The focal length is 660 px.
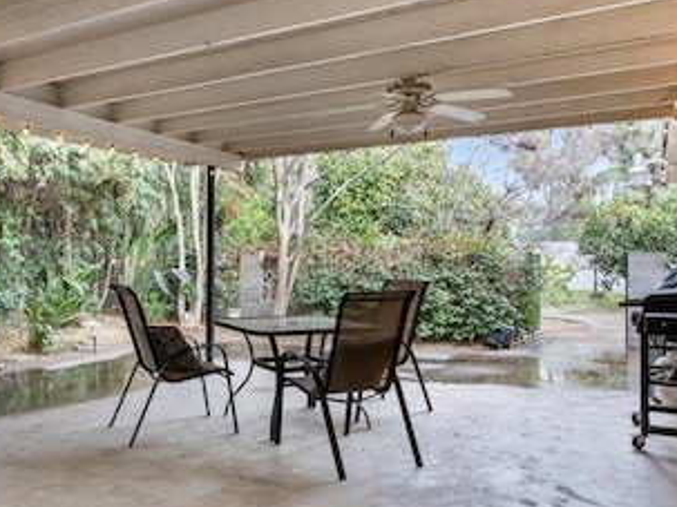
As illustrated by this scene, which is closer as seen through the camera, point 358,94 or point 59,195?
point 358,94

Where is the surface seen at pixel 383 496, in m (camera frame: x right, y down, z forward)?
(0.18, 1.15, 3.20)

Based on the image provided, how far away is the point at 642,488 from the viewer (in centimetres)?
354

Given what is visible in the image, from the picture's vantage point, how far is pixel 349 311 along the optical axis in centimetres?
347

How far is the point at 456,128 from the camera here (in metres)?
5.79

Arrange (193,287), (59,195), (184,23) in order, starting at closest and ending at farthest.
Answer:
(184,23) < (59,195) < (193,287)

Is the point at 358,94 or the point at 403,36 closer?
the point at 403,36

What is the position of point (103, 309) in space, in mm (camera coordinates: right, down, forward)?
(-3928, 935, 10425)

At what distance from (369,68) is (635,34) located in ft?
4.63

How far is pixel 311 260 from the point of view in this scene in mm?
9982

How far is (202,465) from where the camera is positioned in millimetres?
3505

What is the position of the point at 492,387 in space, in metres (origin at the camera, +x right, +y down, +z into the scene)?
(1.26, 1.15, 5.99)

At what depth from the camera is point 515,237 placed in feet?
46.5

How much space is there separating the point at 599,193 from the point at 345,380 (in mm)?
14319

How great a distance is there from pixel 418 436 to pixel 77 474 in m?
2.12

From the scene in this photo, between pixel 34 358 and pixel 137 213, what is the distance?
313 centimetres

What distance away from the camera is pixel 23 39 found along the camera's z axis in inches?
124

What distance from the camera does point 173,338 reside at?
4110 millimetres

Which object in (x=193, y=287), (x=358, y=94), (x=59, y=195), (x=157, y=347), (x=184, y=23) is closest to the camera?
(x=184, y=23)

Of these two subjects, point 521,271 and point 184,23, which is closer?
point 184,23

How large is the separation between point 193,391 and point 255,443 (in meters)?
1.55

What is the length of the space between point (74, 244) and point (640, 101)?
22.7 feet

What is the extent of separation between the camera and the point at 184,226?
1033cm
